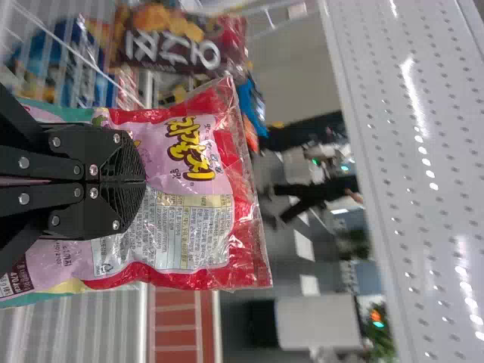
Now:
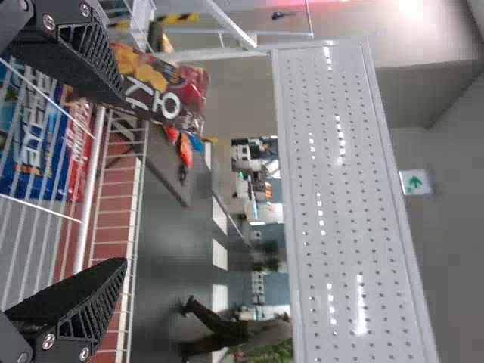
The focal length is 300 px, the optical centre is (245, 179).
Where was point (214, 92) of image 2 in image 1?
[271, 74]
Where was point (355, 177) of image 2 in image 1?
[439, 81]
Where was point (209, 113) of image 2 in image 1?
[269, 97]
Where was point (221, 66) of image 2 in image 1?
[274, 45]
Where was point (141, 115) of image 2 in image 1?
[182, 71]
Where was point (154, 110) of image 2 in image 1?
[194, 63]
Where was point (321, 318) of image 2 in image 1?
[415, 256]
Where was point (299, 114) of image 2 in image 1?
[353, 28]
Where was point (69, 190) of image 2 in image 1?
hidden
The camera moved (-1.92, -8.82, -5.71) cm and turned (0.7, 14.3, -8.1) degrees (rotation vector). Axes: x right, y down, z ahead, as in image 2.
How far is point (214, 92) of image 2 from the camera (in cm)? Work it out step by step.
Same point in image 1: (271, 74)
Lens distortion: small
Without the rotation = (271, 74) rotated by (-0.7, -14.3, 8.1) degrees = (210, 77)
Shift in y = 77 − 92 = -15 px
Pixels from centre = 77 − 179 = -102 px
Depth = (focal length × move down − pixels from centre × move ahead) / shift = (300 × (-8.82) − (-102) × (-5.71)) / (-15) = (-2646 − 582.42) / (-15) = -3228.42 / (-15) = 215.2 cm
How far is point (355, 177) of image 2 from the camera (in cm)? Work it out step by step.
Same point in image 1: (439, 81)
Lens distortion: small
Without the rotation = (439, 81) rotated by (-0.7, -14.3, 8.1) degrees = (355, 116)
Shift in y = 116 − 177 = -61 px
Pixels from centre = 116 − 179 = -63 px
Depth = (focal length × move down − pixels from centre × move ahead) / shift = (300 × (-8.82) − (-63) × (-5.71)) / (-61) = (-2646 − 359.73) / (-61) = -3005.73 / (-61) = 49.3 cm
